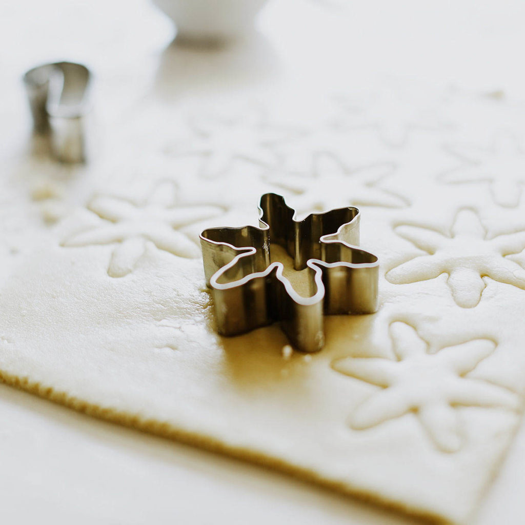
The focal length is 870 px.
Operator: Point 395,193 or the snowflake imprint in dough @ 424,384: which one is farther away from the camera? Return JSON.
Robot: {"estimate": "point 395,193"}
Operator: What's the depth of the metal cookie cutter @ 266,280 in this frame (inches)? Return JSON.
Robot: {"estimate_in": 12.2}
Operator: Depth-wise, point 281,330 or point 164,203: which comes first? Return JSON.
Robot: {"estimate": "point 281,330"}
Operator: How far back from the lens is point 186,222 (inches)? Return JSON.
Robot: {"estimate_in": 15.2}
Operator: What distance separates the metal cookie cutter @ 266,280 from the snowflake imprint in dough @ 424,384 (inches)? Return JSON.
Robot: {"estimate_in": 2.6}
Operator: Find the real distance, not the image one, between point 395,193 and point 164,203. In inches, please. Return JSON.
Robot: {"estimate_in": 4.2}
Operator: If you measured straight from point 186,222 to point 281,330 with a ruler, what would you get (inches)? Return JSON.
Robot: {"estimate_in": 3.5}
